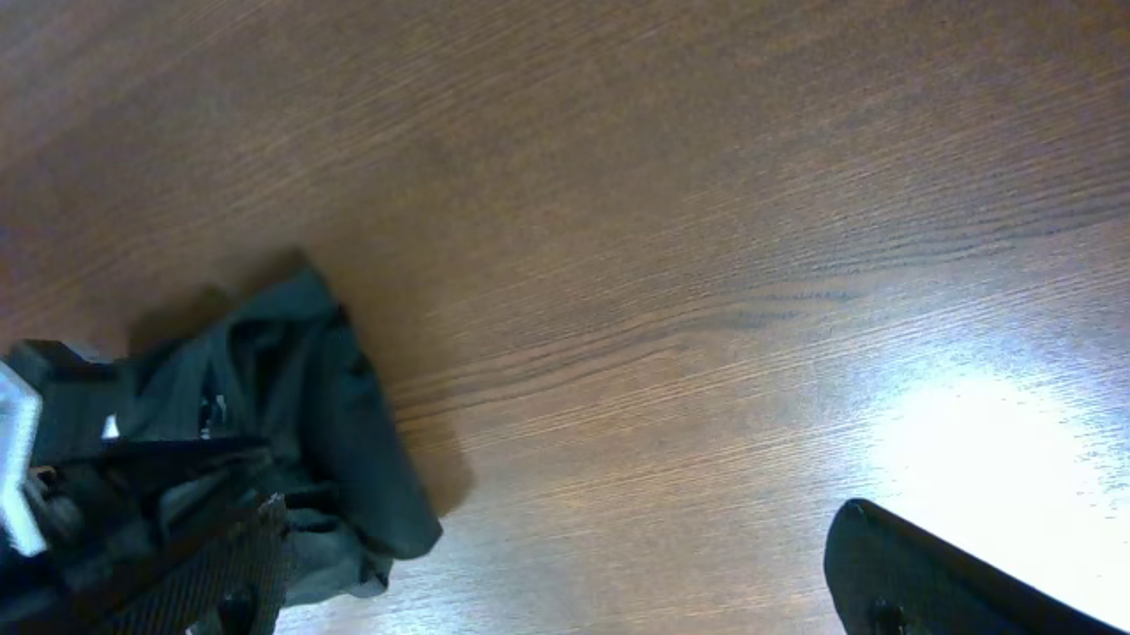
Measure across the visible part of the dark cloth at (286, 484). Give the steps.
True span ≈ 19.2 cm
Endpoints: (211, 329), (338, 591)
Span in pixels = √((338 - 211)² + (591 - 329)²) = 291 px
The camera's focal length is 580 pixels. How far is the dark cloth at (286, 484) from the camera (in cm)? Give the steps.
Depth = focal length · true span / span in pixels = 580 · 19.2 / 291 = 38.3 cm
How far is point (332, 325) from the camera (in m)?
0.37
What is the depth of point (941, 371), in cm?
31.3
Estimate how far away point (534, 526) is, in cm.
39.0
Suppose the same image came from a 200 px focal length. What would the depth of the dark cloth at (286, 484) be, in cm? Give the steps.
Depth = focal length · true span / span in pixels = 200 · 19.2 / 291 = 13.2 cm
